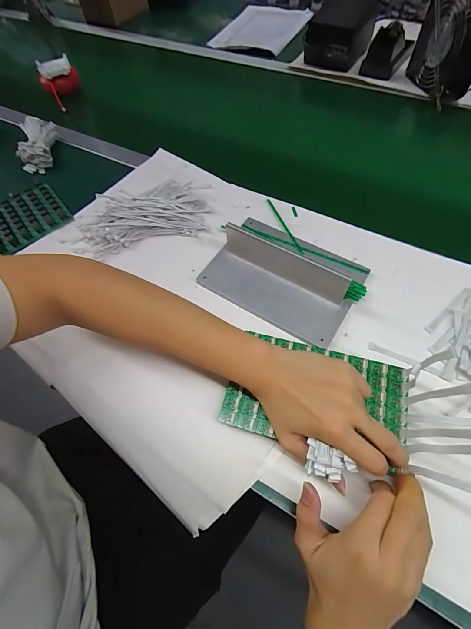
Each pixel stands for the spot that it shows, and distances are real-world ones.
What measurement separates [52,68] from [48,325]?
68.5 centimetres

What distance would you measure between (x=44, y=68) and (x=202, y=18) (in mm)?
502

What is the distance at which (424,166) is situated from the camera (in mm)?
649

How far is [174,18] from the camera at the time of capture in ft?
2.774

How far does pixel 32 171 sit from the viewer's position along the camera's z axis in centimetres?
57.0

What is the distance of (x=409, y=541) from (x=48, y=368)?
0.431 m

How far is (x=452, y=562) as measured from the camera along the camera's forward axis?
27.5 centimetres

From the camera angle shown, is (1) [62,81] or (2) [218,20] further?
(2) [218,20]

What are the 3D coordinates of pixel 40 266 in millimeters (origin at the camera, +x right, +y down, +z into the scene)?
(-195, -48, 301)

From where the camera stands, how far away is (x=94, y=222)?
46.6cm

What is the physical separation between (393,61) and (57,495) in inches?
39.28

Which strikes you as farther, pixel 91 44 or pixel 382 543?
pixel 91 44

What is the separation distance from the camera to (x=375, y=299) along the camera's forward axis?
15.92 inches

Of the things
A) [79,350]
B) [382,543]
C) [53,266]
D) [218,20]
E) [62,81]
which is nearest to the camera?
[382,543]

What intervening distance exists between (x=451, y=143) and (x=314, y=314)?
56.0 centimetres

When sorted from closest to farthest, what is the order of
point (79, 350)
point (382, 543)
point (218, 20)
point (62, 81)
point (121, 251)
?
point (382, 543) → point (79, 350) → point (121, 251) → point (62, 81) → point (218, 20)

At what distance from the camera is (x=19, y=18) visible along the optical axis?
98.1 cm

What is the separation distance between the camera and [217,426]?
0.339 meters

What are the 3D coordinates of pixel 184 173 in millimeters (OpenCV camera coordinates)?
(-89, -243, 519)

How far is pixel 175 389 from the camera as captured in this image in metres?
0.358

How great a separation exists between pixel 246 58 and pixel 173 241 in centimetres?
58.7

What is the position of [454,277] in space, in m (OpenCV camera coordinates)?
(0.292, -0.049, 0.400)

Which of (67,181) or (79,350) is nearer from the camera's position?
(79,350)
